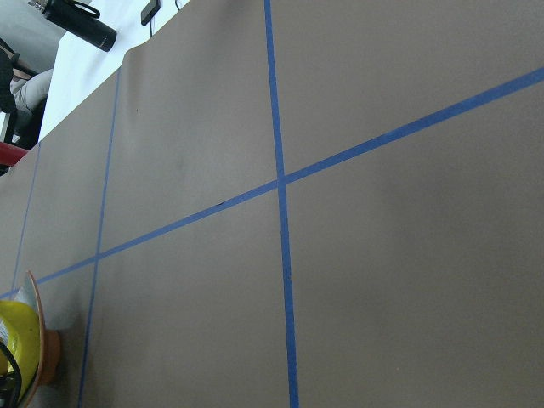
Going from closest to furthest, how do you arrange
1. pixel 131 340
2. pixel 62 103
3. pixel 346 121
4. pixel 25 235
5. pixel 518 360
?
pixel 518 360 → pixel 346 121 → pixel 131 340 → pixel 25 235 → pixel 62 103

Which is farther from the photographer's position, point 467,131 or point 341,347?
point 341,347

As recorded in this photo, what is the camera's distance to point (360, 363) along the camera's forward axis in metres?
0.31

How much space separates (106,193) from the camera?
2.261 feet

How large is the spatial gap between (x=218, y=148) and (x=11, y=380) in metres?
0.40

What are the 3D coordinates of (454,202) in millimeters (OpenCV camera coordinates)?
(135, 0, 291)

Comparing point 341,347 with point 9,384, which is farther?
point 9,384

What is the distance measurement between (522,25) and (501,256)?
0.567 ft

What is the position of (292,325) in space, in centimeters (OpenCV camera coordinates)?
(1.9, 11.3, 35.8)

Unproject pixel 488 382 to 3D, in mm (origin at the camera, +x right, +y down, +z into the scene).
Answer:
(137, 114, 248)

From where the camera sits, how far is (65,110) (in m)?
1.30

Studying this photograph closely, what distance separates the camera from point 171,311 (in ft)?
1.58

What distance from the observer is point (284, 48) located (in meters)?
0.47

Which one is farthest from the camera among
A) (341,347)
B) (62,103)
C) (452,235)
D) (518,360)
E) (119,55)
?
(62,103)

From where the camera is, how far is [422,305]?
287 mm

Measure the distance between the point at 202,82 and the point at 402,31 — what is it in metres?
0.30

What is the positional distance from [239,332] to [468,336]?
8.60 inches

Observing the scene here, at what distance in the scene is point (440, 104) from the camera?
1.042 feet

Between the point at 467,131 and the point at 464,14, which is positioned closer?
the point at 467,131

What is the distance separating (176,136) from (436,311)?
17.05 inches

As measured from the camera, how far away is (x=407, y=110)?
1.104 feet

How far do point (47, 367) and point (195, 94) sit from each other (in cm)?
49.0

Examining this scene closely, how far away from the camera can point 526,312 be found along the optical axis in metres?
0.24
